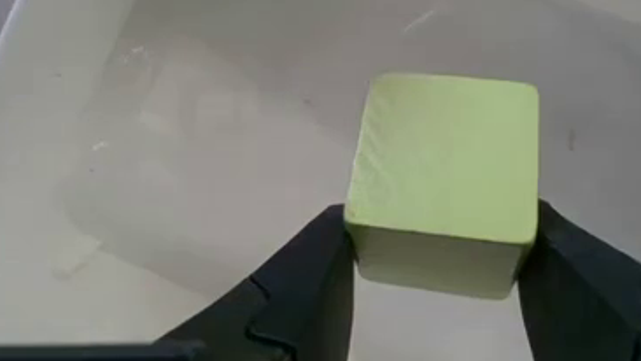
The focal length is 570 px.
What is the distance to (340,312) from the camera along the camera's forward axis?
3.51 inches

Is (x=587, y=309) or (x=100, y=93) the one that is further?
(x=100, y=93)

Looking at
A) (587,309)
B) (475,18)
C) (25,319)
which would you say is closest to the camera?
(587,309)

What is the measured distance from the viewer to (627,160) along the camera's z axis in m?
0.17

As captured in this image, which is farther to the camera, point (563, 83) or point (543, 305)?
point (563, 83)

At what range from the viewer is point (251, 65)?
6.40 inches

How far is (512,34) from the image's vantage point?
0.511 feet

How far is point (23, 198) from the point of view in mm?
158

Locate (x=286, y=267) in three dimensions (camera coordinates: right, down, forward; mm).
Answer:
(-4, 12, 80)

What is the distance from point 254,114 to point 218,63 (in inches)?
0.72

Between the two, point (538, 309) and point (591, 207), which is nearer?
point (538, 309)

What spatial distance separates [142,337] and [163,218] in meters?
0.04

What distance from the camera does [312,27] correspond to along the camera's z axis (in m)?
0.16

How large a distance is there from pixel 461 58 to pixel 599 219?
7.0 cm

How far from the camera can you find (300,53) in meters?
0.16

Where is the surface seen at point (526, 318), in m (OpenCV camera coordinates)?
(0.034, 0.022, 0.091)

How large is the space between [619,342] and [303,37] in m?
0.12

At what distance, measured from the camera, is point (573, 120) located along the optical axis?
0.537 ft

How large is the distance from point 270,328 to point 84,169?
0.422ft

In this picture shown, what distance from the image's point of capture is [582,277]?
0.236 feet

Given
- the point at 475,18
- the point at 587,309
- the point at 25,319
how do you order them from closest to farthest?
the point at 587,309
the point at 475,18
the point at 25,319

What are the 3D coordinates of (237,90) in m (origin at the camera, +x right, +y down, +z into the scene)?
(-0.024, -0.027, 0.167)
